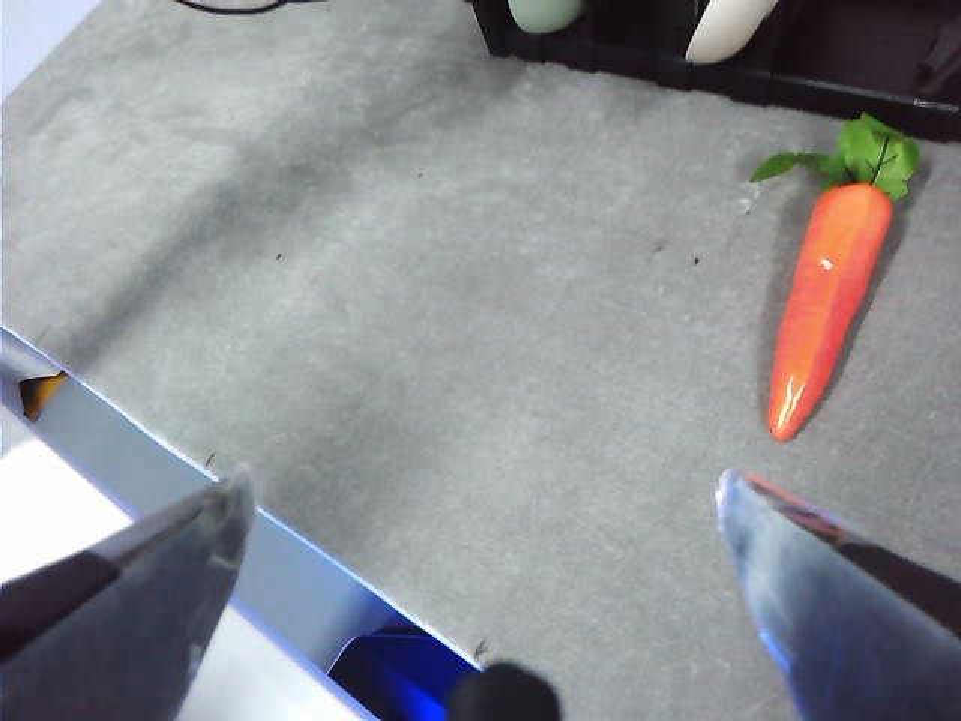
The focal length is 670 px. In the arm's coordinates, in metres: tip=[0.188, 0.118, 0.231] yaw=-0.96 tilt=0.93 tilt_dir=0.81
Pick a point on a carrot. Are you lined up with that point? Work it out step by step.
Carrot: pixel (826, 301)
Where the gripper would land, going straight down: (608, 650)
Error right in the picture ≈ 0.124 m
Error up in the picture ≈ 0.153 m
Picture right, in the arm's axes = (cos(yaw), sin(yaw)) = (cos(-0.96), sin(-0.96)) = (0.574, -0.819)
Picture up, in the arm's axes = (-sin(yaw), cos(yaw)) = (0.819, 0.574)
Move = error right × picture right + error up × picture up = 0.124 × (0.574, -0.819) + 0.153 × (0.819, 0.574) = (0.196, -0.014) m
New position = tip + move = (0.188, 0.118) + (0.196, -0.014) = (0.384, 0.104) m
Length of the move = √(0.196² + (-0.014)²) = 0.196 m
Lined up (within 0.02 m)? 0.196 ≥ 0.02, so no
